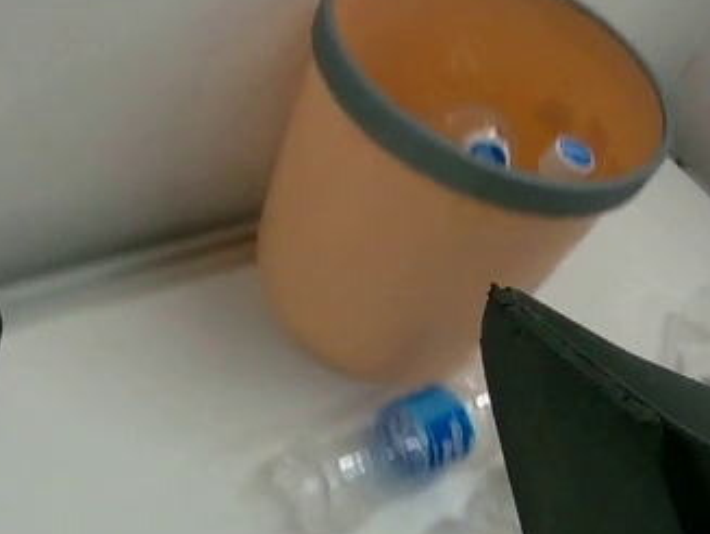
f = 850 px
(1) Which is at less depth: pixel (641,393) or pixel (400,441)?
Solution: Pixel (641,393).
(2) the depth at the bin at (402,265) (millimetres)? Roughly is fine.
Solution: Approx. 546mm.
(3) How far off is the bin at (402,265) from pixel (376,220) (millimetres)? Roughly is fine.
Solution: Approx. 37mm.
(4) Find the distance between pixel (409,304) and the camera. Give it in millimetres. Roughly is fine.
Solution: Approx. 575mm.
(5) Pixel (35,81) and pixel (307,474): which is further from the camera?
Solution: Pixel (307,474).
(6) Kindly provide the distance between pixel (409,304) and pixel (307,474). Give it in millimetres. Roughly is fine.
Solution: Approx. 137mm.
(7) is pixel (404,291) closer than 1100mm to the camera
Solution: Yes.
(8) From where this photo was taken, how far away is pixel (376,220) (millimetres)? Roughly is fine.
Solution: Approx. 527mm.
